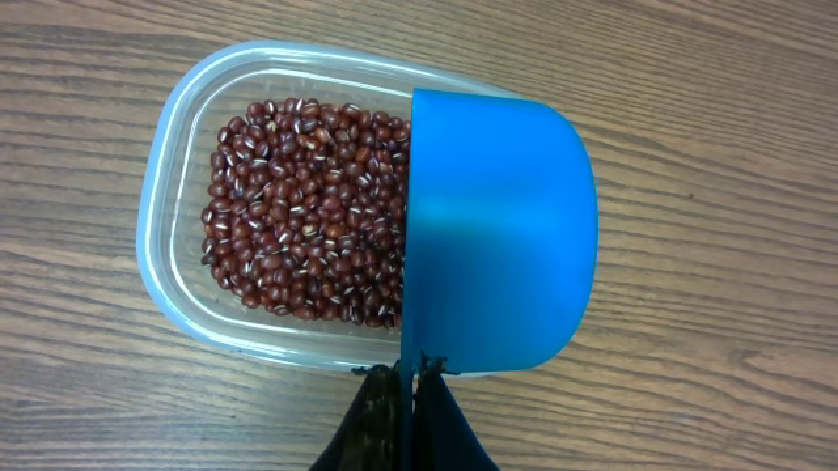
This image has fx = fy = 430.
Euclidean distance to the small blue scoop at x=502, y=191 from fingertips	5 cm
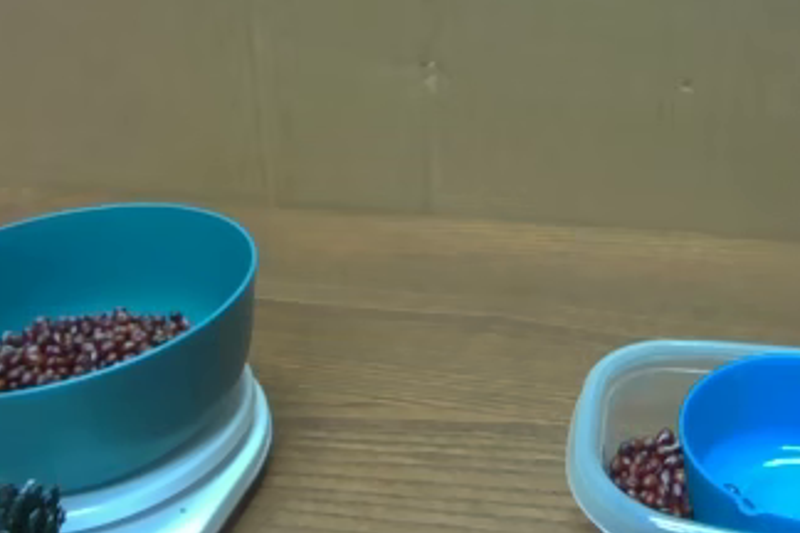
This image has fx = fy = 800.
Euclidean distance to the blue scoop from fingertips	27 cm
